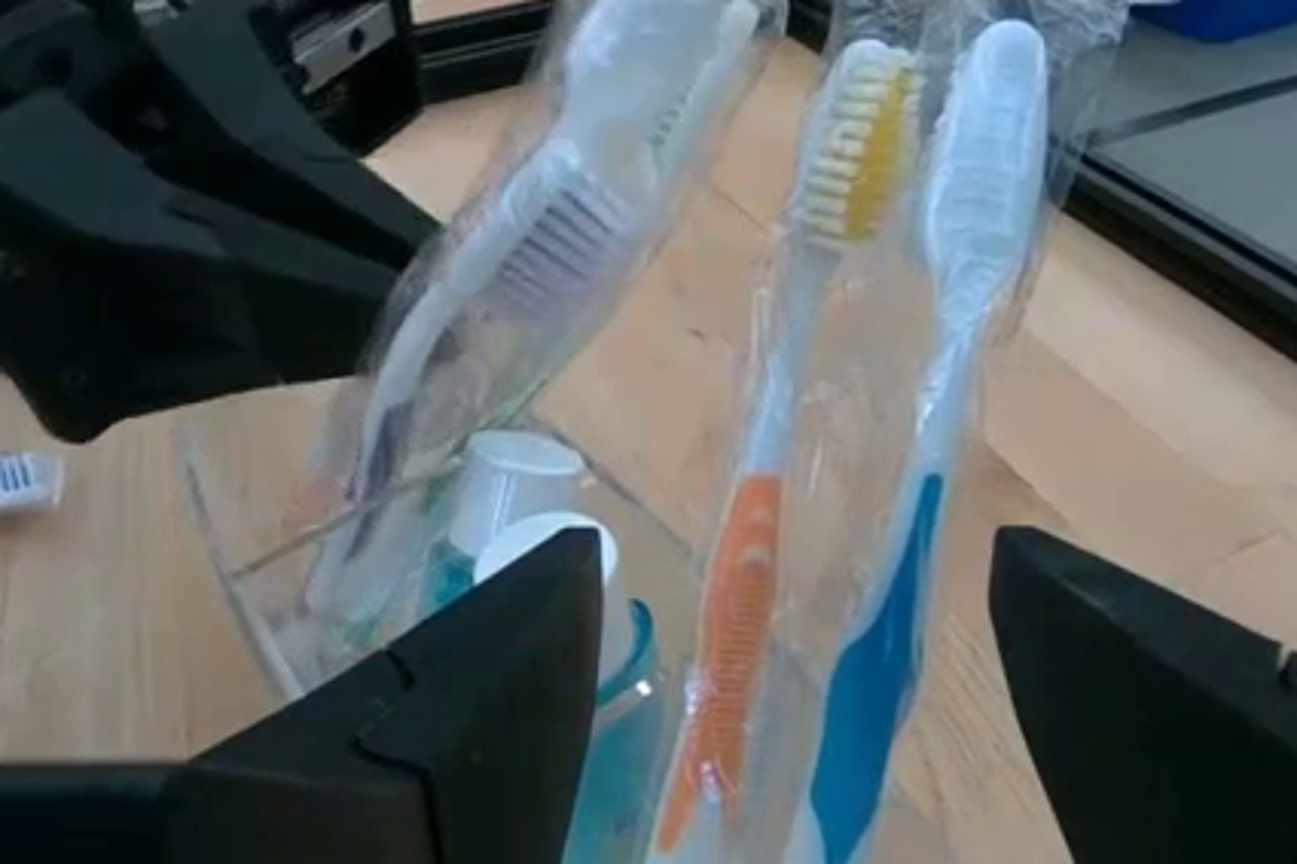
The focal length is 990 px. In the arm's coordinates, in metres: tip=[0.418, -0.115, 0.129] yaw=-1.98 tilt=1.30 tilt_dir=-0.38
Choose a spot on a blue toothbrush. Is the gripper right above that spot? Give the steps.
Blue toothbrush: pixel (944, 239)
Spot straight below the gripper: (806, 822)
Gap right in the image ≈ 0.021 m
Gap up in the image ≈ 0.030 m
Image right, in the arm's axes = (cos(yaw), sin(yaw)) = (cos(-1.98), sin(-1.98)) = (-0.398, -0.917)
Image up, in the arm's axes = (-sin(yaw), cos(yaw)) = (0.917, -0.398)
Move = gap right × image right + gap up × image up = 0.021 × (-0.398, -0.917) + 0.030 × (0.917, -0.398) = (0.019, -0.031) m
Target = tip + move = (0.418, -0.115) + (0.019, -0.031) = (0.437, -0.146) m
Length of the move = √(0.019² + (-0.031)²) = 0.036 m
Lined up (within 0.02 m)? 0.036 ≥ 0.02, so no
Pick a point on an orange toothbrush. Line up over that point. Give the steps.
Orange toothbrush: pixel (743, 602)
Spot straight below the gripper: (806, 822)
Gap right in the image ≈ -0.007 m
Gap up in the image ≈ 0.025 m
Image right, in the arm's axes = (cos(yaw), sin(yaw)) = (cos(-1.98), sin(-1.98)) = (-0.398, -0.917)
Image up, in the arm's axes = (-sin(yaw), cos(yaw)) = (0.917, -0.398)
Move = gap right × image right + gap up × image up = -0.007 × (-0.398, -0.917) + 0.025 × (0.917, -0.398) = (0.026, -0.004) m
Target = tip + move = (0.418, -0.115) + (0.026, -0.004) = (0.444, -0.119) m
Length of the move = √(0.026² + (-0.004)²) = 0.026 m
Already lined up (within 0.02 m)? 0.026 ≥ 0.02, so no
